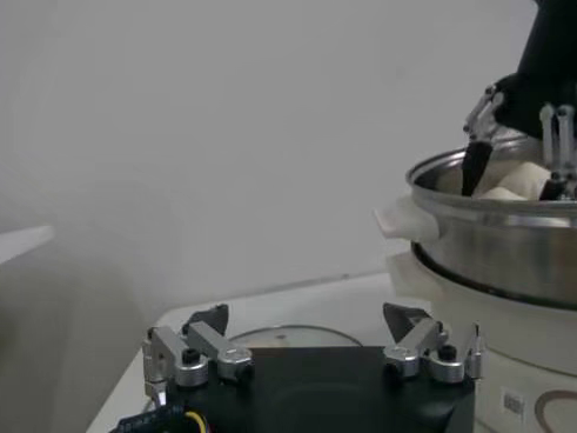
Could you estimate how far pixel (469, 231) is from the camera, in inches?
11.2 inches
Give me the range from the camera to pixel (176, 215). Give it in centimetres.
67.6 centimetres
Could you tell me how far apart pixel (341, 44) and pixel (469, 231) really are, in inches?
16.4 inches
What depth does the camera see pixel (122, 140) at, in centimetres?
64.1 centimetres
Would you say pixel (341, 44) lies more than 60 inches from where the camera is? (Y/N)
N
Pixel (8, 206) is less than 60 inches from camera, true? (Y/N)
Y
